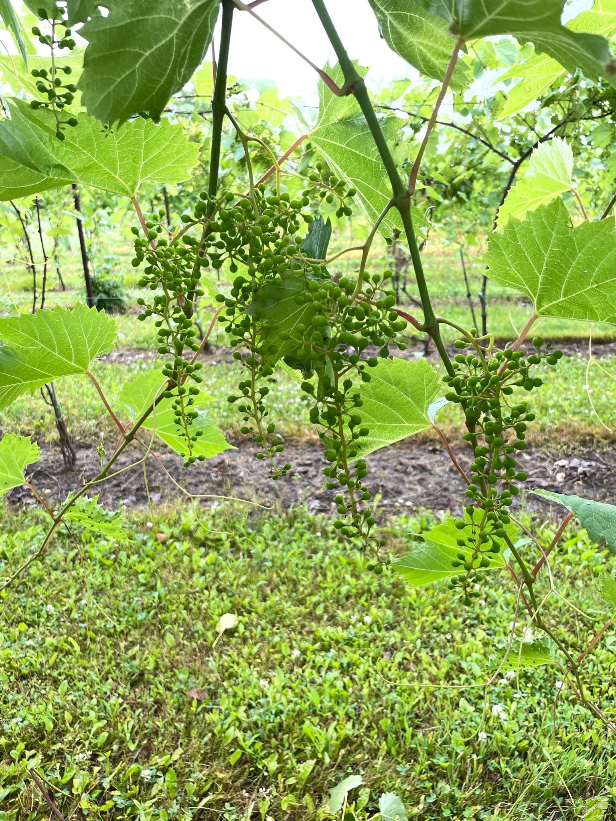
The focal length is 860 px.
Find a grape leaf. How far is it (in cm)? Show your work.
Position in the image: (358, 152)
Opposite edges: (325, 66), (399, 232)
Size in the image = sqrt((399 - 325)**2 + (232 - 66)**2) = 182 px
True size ~ 11.0 cm
Depth = focal length * true size / size in the image = 860 * 11.0 / 182 = 52.0 cm
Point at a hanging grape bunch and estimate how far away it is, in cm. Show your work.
Position in the image: (492, 449)
Opposite edges: (467, 604), (502, 350)
Size in the image = sqrt((502 - 467)**2 + (604 - 350)**2) = 256 px
True size ~ 12.2 cm
Depth = focal length * true size / size in the image = 860 * 12.2 / 256 = 41.0 cm
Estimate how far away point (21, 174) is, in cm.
52.0
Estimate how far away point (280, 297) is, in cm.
41.6
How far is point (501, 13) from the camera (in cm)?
36.8
